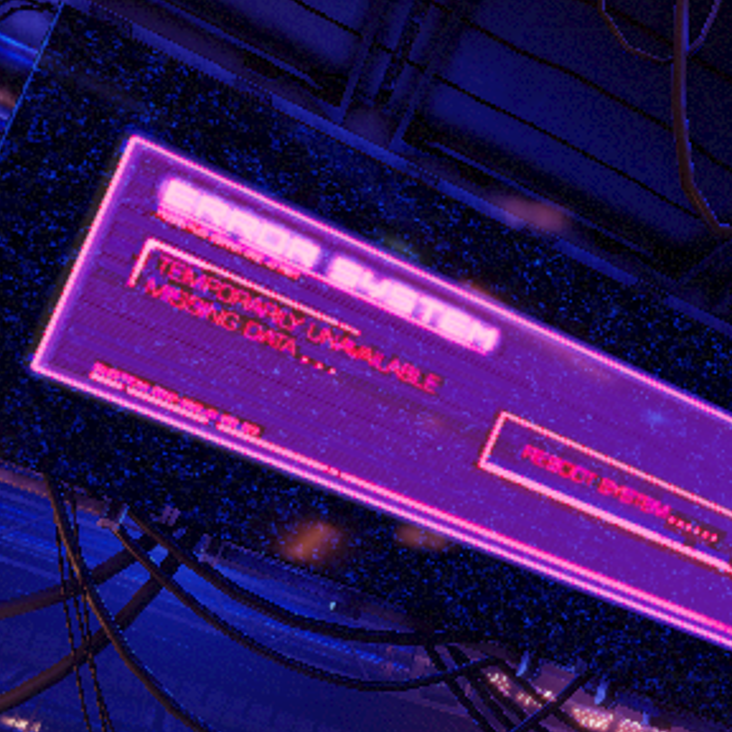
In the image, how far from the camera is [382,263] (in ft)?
29.0

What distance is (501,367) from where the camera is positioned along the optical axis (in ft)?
29.6

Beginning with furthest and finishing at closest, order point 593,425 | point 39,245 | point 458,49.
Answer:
point 593,425 → point 39,245 → point 458,49

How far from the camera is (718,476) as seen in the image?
930 cm

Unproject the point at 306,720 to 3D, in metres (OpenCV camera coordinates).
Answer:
(-2.05, 13.06, 29.85)

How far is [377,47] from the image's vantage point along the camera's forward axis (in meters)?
8.35

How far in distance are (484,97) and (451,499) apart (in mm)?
4312

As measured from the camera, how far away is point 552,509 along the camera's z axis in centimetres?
915

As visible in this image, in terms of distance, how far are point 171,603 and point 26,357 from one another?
22.0 meters

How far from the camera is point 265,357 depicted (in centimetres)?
881

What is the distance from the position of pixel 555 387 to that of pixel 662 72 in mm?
3514

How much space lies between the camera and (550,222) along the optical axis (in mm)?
9248

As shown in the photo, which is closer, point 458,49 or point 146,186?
point 458,49

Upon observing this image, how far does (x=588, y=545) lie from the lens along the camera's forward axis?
9214 mm

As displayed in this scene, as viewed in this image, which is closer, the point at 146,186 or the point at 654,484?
the point at 146,186

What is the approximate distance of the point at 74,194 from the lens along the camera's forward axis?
857 centimetres

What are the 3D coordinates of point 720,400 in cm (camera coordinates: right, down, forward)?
(426, 42, 924)

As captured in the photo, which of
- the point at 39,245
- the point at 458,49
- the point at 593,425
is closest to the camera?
the point at 458,49

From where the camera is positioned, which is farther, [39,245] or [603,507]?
[603,507]

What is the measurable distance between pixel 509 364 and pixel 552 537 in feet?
6.85

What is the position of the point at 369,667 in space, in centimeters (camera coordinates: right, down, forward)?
(26, 1099, 2935)

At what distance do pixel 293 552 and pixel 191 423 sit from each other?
1.76 m

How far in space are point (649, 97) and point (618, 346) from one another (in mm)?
2835
